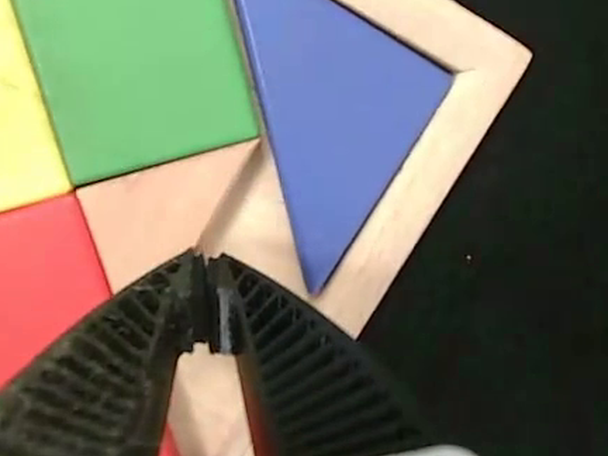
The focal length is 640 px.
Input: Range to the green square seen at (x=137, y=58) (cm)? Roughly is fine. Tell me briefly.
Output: The green square seen at (x=137, y=58) is at a depth of 11 cm.
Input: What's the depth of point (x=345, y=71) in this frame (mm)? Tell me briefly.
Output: Along the camera's viewing axis, point (x=345, y=71) is 117 mm out.
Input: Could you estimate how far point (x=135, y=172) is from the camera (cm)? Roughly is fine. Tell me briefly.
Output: The range from the camera to point (x=135, y=172) is 12 cm.
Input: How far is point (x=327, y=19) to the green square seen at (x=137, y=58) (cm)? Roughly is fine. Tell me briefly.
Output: Straight-line distance, point (x=327, y=19) to the green square seen at (x=137, y=58): 3 cm.
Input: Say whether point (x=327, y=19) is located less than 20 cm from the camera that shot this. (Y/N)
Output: Y
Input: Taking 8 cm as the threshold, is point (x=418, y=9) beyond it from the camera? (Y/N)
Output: Y
